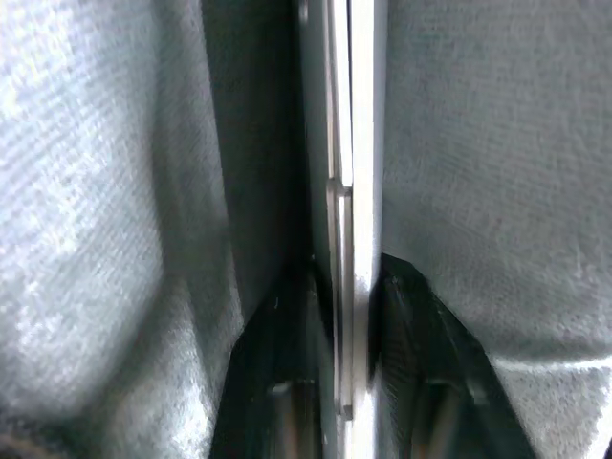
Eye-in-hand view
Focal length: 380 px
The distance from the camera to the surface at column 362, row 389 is 8.5 cm.
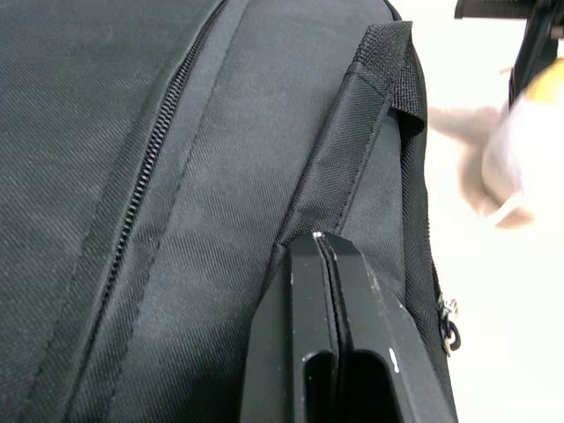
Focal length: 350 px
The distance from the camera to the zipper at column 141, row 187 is 8.9 cm.
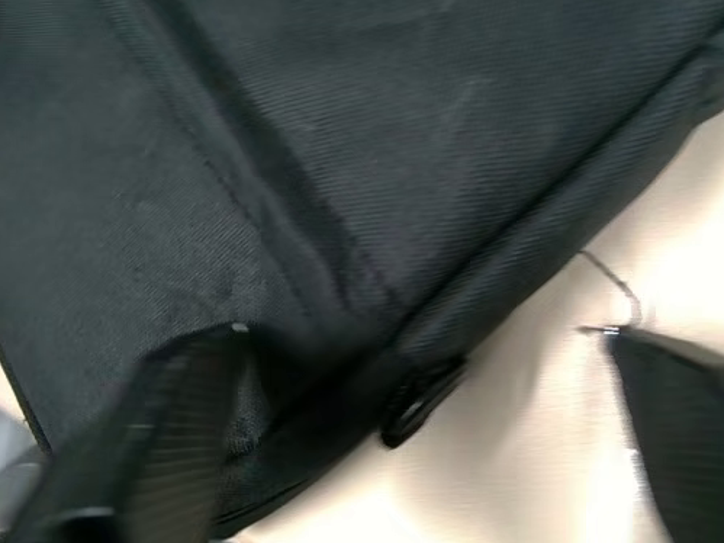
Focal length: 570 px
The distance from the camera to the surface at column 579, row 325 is 10.8 cm.
